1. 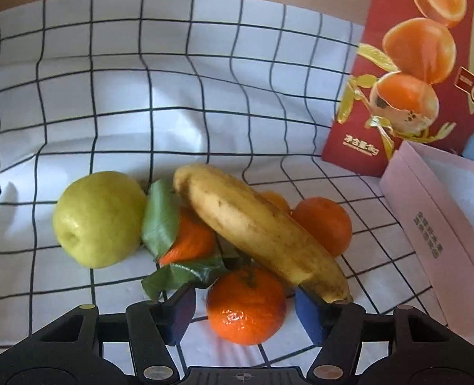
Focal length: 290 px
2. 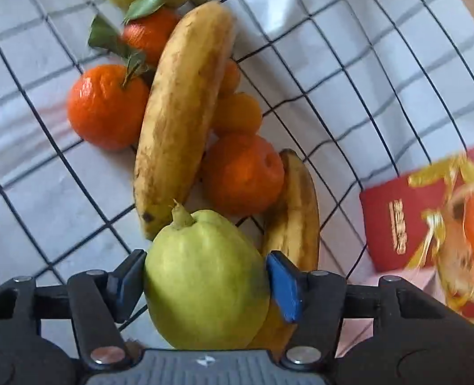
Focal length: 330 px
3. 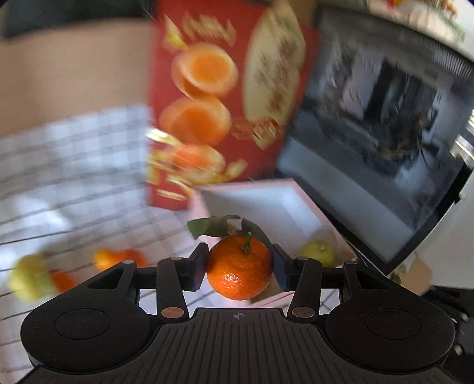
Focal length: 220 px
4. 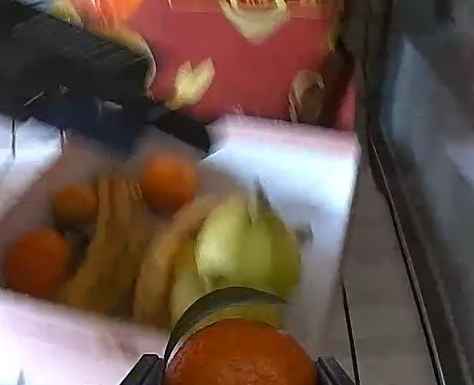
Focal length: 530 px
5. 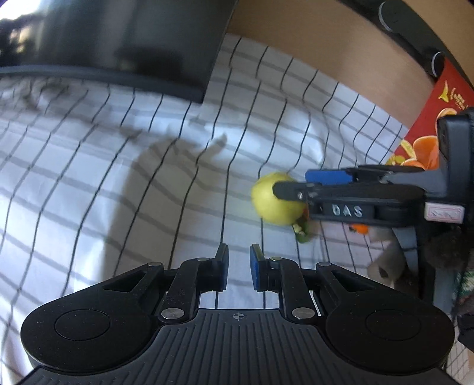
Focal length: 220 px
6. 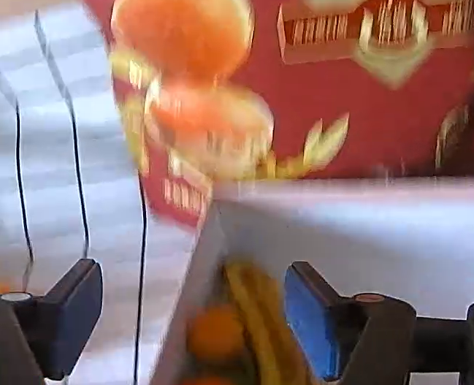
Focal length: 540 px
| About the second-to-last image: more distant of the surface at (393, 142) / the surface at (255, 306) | the surface at (393, 142) |
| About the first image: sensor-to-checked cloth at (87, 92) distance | 20.1 cm |
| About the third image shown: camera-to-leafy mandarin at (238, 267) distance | 11.9 cm |
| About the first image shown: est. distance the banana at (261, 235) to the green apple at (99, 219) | 9.0 cm |
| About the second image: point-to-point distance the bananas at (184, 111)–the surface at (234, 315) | 9.5 cm |
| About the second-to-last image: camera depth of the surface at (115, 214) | 16.9 cm |
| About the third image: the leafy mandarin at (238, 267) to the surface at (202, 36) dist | 26.4 cm |
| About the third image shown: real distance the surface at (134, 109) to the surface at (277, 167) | 32.5 cm |
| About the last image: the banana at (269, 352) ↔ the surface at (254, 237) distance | 8.6 cm |
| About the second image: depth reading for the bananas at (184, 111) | 15.2 cm |
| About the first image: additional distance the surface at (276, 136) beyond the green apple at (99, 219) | 14.1 cm |
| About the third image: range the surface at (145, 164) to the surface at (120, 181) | 6.1 cm |
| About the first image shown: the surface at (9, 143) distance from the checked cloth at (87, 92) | 8.1 cm |
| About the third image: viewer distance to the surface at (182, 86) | 25.3 cm |
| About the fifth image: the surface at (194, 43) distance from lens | 18.7 cm |
